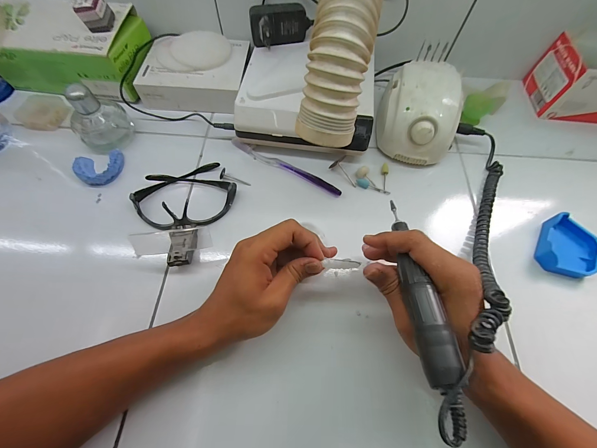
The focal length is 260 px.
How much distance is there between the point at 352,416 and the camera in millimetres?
274

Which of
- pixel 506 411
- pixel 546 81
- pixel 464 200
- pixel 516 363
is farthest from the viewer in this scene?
pixel 546 81

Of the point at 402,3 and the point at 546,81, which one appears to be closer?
the point at 402,3

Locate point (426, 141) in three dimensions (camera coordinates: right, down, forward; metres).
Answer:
(0.172, -0.112, 0.357)

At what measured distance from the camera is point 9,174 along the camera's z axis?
17.55 inches

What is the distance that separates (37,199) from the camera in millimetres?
523

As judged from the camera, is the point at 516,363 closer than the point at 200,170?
Yes

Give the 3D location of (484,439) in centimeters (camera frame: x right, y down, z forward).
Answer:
(17.9, 20.7, 25.5)

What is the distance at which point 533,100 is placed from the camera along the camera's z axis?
1.525ft

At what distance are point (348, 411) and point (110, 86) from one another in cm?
56.3

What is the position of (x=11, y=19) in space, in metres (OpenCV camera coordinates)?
(-0.445, -0.317, 0.412)

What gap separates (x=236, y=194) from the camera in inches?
14.79

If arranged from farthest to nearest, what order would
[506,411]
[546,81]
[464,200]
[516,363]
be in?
[546,81]
[464,200]
[516,363]
[506,411]

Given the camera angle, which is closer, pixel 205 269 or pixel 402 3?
pixel 205 269

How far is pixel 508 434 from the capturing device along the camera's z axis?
22.2 cm

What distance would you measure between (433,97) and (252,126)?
9.81 inches

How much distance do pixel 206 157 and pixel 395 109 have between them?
285mm

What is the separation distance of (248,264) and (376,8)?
253mm

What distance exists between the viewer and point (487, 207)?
1.187ft

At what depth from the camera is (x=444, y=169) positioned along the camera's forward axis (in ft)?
1.329

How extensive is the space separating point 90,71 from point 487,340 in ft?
1.936

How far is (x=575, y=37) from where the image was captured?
418mm

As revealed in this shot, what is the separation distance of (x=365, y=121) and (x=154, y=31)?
40.1 centimetres
